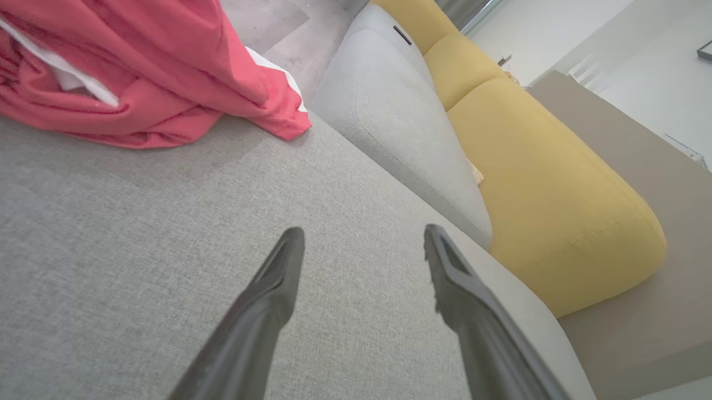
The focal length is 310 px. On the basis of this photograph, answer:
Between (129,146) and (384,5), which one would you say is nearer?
(129,146)

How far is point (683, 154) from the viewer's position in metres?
0.915

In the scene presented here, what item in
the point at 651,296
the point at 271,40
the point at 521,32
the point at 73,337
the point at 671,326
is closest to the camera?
the point at 73,337

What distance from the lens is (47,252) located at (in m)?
0.138

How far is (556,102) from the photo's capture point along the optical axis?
1539mm

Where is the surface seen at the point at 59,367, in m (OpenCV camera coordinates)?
(-0.125, 0.070, 0.121)

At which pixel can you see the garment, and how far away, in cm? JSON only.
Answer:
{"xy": [120, 58], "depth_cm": 16.7}

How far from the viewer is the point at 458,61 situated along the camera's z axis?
77.85 inches

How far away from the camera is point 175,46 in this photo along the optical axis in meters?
0.178

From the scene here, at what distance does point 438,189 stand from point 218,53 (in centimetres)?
61.2

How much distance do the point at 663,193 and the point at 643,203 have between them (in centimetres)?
28.5

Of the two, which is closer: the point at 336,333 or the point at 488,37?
the point at 336,333

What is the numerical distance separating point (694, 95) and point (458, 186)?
4.578 feet

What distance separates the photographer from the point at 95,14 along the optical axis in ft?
0.501

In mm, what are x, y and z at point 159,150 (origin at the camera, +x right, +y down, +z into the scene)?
(-134, -34, 209)

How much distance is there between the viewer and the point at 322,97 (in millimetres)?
872

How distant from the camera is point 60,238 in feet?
0.475

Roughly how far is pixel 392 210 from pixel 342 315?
0.179m
